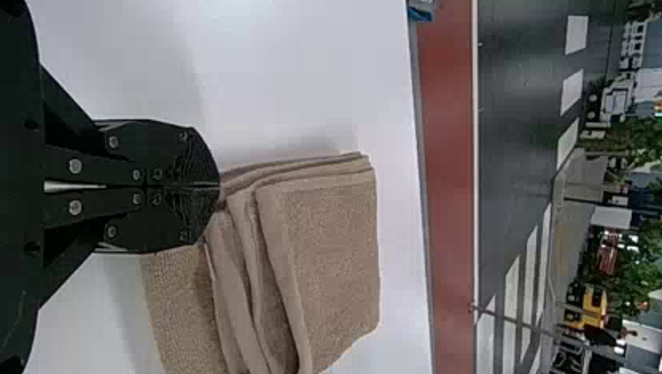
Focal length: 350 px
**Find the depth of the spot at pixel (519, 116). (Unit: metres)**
About 3.795 metres.

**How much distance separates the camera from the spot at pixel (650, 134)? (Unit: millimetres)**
About 6995 millimetres.

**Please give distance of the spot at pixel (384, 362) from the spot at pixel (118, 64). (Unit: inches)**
About 18.8 inches.

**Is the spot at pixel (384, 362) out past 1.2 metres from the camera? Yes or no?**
No.

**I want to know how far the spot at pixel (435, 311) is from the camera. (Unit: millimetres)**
About 2749 millimetres.

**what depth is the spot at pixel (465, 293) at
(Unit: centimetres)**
About 320.6 centimetres.

